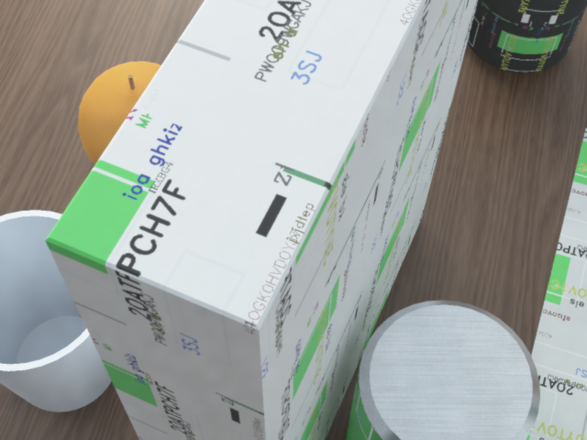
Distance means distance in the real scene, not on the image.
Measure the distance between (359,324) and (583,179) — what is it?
0.696ft

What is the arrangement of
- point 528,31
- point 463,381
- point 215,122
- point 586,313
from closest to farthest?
point 215,122, point 463,381, point 586,313, point 528,31

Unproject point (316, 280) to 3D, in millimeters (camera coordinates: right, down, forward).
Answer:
(6, 16, 249)

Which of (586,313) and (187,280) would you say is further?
(586,313)

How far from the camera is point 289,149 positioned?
221 mm

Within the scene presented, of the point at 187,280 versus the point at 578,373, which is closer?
the point at 187,280

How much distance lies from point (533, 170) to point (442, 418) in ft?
0.770

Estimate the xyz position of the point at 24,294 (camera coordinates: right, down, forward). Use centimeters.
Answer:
(-13.9, 3.8, 47.2)

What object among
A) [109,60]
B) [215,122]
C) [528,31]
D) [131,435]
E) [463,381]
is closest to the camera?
[215,122]

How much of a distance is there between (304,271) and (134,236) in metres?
0.043

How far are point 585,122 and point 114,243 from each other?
1.415 feet

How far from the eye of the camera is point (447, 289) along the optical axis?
51.3cm

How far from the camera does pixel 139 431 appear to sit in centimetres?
33.3

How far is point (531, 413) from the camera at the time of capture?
1.200ft

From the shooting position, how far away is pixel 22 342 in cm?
49.1

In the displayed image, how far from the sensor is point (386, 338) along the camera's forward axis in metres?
0.380

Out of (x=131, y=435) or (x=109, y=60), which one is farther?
(x=109, y=60)

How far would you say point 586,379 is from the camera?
1.598 ft

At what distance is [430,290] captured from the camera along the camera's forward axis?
0.513m

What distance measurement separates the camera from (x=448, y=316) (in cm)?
38.5

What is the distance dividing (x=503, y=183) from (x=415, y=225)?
7.7cm

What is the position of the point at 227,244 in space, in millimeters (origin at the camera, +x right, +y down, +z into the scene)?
(-15, 6, 208)

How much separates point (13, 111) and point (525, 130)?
0.319 metres
